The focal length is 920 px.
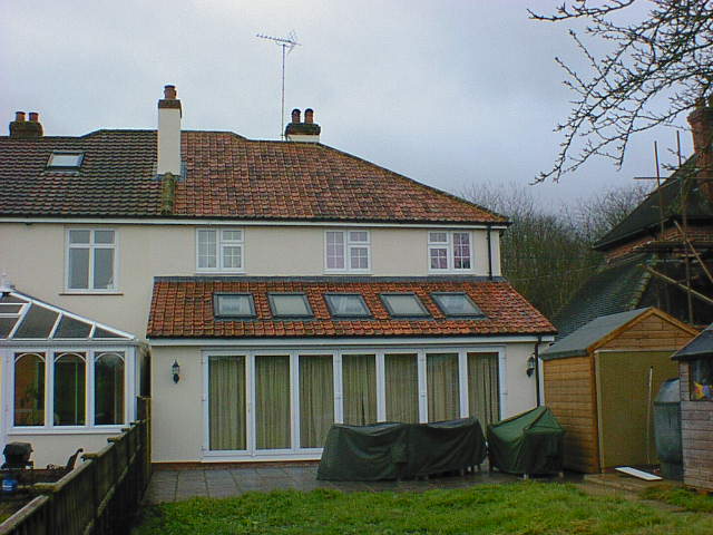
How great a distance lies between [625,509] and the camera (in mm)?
11414

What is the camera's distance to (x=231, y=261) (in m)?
23.2

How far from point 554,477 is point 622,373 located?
2.24m

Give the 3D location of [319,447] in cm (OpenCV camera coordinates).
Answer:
(-85, 409, 2080)

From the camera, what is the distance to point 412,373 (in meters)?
21.5

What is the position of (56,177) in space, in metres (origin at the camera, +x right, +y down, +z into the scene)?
(-7.88, -2.35, 24.05)

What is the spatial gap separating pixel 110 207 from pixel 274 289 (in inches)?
179

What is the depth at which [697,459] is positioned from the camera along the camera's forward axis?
13031mm

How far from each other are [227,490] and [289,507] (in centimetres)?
277

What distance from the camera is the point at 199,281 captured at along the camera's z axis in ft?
74.3

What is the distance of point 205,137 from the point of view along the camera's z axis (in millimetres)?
27766

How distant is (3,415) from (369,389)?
26.0ft

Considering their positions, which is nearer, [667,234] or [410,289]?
[410,289]

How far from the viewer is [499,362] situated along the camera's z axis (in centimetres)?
2172

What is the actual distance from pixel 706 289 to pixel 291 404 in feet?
44.9

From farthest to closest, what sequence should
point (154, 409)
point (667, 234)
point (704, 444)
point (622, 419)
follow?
point (667, 234), point (154, 409), point (622, 419), point (704, 444)

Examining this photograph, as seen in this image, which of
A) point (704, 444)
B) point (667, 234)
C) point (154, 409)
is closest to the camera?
point (704, 444)

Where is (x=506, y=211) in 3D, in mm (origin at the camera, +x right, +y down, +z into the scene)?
(7674, -2881, 46906)

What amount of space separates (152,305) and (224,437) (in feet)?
11.4

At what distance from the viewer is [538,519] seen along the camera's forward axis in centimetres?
1116

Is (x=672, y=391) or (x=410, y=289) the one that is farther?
(x=410, y=289)

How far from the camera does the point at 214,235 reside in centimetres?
2317
